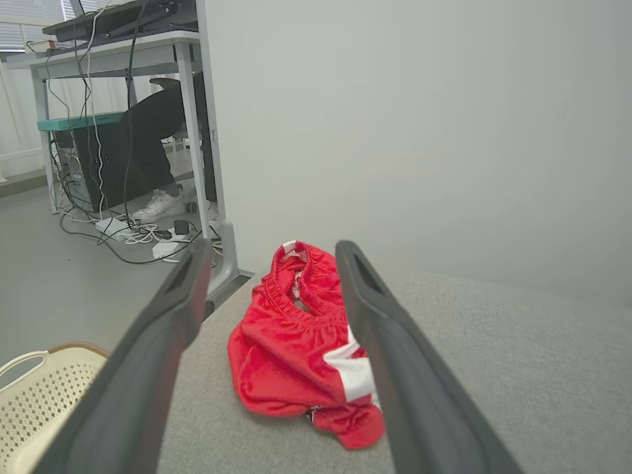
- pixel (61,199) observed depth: 183.7 centimetres
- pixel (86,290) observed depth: 114.1 centimetres
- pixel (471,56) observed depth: 59.2 centimetres
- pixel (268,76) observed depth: 75.0 centimetres
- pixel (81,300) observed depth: 109.3 centimetres
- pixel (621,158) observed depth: 56.9 centimetres
